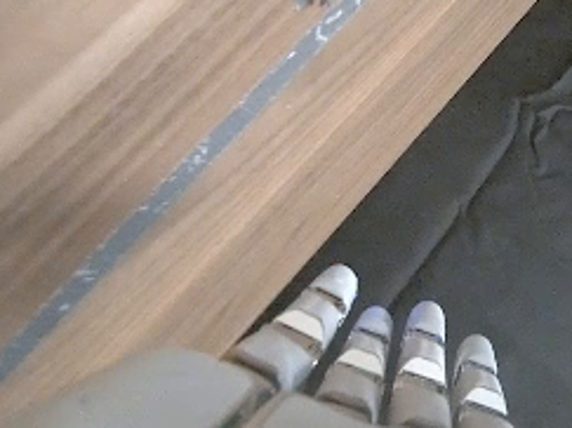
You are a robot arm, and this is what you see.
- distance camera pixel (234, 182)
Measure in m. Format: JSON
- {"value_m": 0.302}
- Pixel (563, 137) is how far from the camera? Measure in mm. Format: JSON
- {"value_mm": 496}
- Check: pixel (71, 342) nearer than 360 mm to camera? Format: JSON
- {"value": true}
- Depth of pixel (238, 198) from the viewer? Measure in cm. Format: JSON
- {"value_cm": 31.8}
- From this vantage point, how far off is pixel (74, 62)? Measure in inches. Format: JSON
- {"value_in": 7.4}
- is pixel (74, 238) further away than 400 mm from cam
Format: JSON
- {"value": false}
